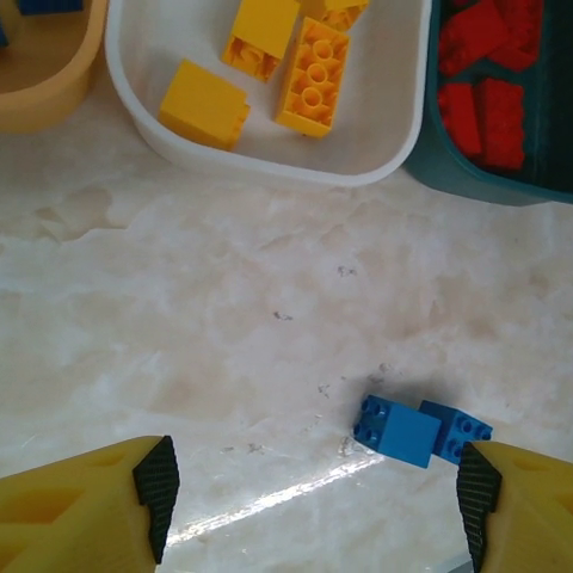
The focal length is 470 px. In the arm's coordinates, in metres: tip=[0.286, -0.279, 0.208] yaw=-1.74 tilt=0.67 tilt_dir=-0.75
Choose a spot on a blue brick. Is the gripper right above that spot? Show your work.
Blue brick: pixel (392, 429)
Spot straight below the gripper: (184, 376)
Gap right in the picture ≈ 0.119 m
Gap up in the picture ≈ -0.032 m
Picture right, in the arm's axes = (cos(yaw), sin(yaw)) = (cos(-1.74), sin(-1.74)) = (-0.168, -0.986)
Picture up, in the arm's axes = (-sin(yaw), cos(yaw)) = (0.986, -0.168)
Move = gap right × picture right + gap up × picture up = 0.119 × (-0.168, -0.986) + (-0.032) × (0.986, -0.168) = (-0.052, -0.112) m
New position = tip + move = (0.286, -0.279) + (-0.052, -0.112) = (0.234, -0.391) m
Distance to move = √((-0.052)² + (-0.112)²) = 0.123 m
Lined up (within 0.02 m)? 0.123 ≥ 0.02, so no
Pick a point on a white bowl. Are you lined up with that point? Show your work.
White bowl: pixel (151, 35)
Spot straight below the gripper: (184, 376)
Gap right in the picture ≈ -0.026 m
Gap up in the picture ≈ 0.198 m
Picture right, in the arm's axes = (cos(yaw), sin(yaw)) = (cos(-1.74), sin(-1.74)) = (-0.168, -0.986)
Picture up, in the arm's axes = (-sin(yaw), cos(yaw)) = (0.986, -0.168)
Move = gap right × picture right + gap up × picture up = -0.026 × (-0.168, -0.986) + 0.198 × (0.986, -0.168) = (0.200, -0.008) m
New position = tip + move = (0.286, -0.279) + (0.200, -0.008) = (0.486, -0.287) m
Distance to move = √(0.200² + (-0.008)²) = 0.200 m
Lined up (within 0.02 m)? 0.200 ≥ 0.02, so no
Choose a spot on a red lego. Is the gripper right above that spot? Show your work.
Red lego: pixel (474, 32)
Spot straight below the gripper: (184, 376)
Gap right in the picture ≈ 0.181 m
Gap up in the picture ≈ 0.230 m
Picture right, in the arm's axes = (cos(yaw), sin(yaw)) = (cos(-1.74), sin(-1.74)) = (-0.168, -0.986)
Picture up, in the arm's axes = (-sin(yaw), cos(yaw)) = (0.986, -0.168)
Move = gap right × picture right + gap up × picture up = 0.181 × (-0.168, -0.986) + 0.230 × (0.986, -0.168) = (0.196, -0.217) m
New position = tip + move = (0.286, -0.279) + (0.196, -0.217) = (0.482, -0.496) m
Distance to move = √(0.196² + (-0.217)²) = 0.292 m
Lined up (within 0.02 m)? 0.292 ≥ 0.02, so no
